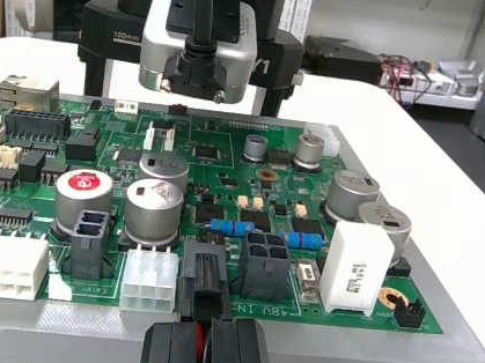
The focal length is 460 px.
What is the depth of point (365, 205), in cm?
14.9
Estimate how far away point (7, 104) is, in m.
0.221
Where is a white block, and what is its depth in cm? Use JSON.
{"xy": [357, 266], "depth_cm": 11.3}
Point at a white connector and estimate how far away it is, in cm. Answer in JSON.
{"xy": [151, 283], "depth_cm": 11.3}
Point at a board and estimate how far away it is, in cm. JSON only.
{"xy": [220, 206], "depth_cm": 16.4}
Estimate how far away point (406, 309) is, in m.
0.121
